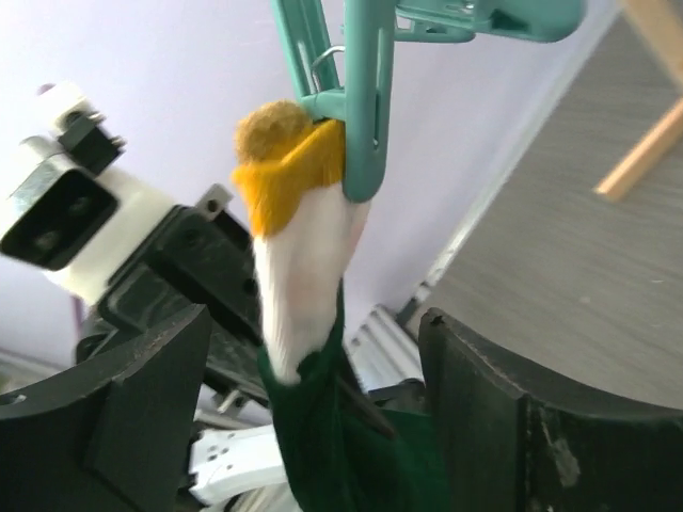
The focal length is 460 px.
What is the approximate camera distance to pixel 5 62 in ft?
1.702

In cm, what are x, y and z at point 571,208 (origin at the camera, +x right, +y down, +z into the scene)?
(27.8, -5.7, 57.1)

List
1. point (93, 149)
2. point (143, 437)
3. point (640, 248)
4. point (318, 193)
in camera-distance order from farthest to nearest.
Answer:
point (640, 248) > point (93, 149) > point (318, 193) > point (143, 437)

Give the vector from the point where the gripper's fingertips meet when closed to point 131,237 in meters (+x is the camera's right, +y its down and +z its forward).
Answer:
(-0.076, -0.028, 0.037)

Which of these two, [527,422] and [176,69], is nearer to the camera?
[527,422]

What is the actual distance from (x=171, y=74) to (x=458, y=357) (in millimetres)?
584

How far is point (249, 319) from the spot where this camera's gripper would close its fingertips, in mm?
49

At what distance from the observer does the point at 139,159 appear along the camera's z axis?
1.965ft

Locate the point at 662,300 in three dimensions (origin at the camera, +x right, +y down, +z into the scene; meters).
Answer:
(0.303, 0.042, 0.446)

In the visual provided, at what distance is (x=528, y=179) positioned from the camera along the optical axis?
646 millimetres

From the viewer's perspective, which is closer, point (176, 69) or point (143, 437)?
point (143, 437)

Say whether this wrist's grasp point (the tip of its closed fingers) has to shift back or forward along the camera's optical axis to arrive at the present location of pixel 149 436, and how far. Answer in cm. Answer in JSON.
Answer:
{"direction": "back", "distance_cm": 5.1}

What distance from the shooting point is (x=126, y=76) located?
1.842 ft

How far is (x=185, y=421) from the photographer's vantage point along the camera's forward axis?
0.123m

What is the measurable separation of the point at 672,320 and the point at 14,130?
0.743m

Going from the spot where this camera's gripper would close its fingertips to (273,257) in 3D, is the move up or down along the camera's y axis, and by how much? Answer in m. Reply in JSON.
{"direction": "up", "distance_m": 0.019}

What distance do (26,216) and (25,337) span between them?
0.594 m

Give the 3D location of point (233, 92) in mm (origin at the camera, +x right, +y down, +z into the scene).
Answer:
(-144, -217, 606)

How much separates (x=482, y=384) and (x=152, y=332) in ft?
0.263

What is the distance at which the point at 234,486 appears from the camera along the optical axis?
455 mm

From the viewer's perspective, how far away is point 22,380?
1.998ft

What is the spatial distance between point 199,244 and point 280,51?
494 mm

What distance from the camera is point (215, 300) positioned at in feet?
0.616

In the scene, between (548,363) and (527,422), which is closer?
(527,422)

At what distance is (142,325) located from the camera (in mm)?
183

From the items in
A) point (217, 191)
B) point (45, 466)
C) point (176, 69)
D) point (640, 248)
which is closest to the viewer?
point (45, 466)

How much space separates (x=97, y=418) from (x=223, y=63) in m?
0.595
